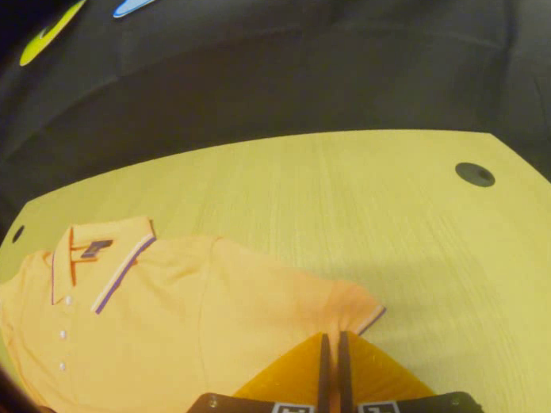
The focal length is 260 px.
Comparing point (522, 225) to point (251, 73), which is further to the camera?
point (251, 73)

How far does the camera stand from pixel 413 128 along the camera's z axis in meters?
0.360

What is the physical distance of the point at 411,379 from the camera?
70 millimetres

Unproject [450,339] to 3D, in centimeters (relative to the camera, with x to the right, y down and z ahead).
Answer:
(11.0, 9.9, 11.3)

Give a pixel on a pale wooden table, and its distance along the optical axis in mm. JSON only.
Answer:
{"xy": [332, 198], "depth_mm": 243}

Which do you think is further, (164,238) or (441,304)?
(164,238)

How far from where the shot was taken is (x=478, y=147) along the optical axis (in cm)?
28.9

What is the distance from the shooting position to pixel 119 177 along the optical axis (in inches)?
15.27

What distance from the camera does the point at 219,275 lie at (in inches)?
7.66

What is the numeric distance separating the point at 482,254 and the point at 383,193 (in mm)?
119

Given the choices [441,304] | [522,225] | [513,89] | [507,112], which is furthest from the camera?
[507,112]

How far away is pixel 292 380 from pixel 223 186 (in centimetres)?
24.4

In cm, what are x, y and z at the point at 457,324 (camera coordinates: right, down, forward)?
(11.9, 9.0, 11.9)

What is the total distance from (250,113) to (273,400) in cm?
39.3

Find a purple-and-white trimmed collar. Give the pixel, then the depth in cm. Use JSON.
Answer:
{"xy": [125, 269], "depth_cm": 20.8}

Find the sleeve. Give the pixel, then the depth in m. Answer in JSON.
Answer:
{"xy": [339, 311], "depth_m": 0.149}

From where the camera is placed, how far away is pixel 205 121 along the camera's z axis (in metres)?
0.383

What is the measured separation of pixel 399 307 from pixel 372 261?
1.84 inches

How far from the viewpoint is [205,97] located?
13.95 inches

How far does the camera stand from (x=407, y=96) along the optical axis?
324mm
